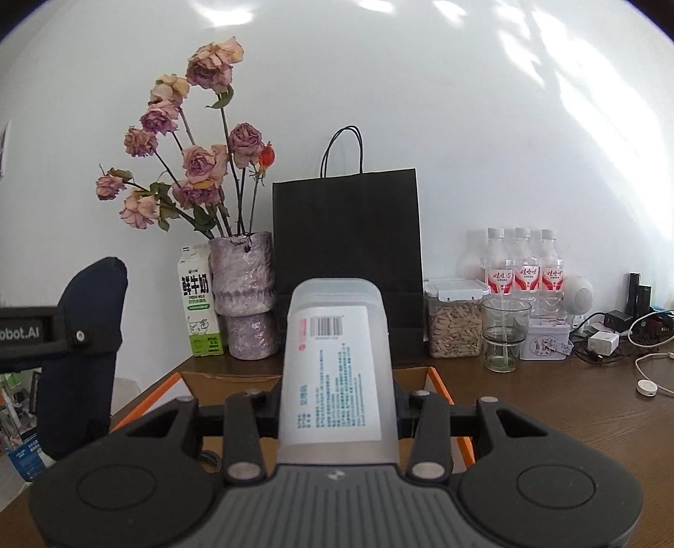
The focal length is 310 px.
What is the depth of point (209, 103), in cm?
58.5
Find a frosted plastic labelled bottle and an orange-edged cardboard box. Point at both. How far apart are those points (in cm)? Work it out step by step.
Frosted plastic labelled bottle: pixel (337, 362), depth ~ 9.9 cm
Orange-edged cardboard box: pixel (438, 379), depth ~ 31.8 cm
Difference across the image ~ 12.5 cm
Depth difference = 31.8 - 9.9 = 21.9 cm
Straight-line distance = sqrt(difference across the image**2 + depth difference**2) = sqrt(12.5**2 + 21.9**2) = 25.2 cm
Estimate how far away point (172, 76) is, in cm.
37.4
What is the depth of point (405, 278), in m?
0.502
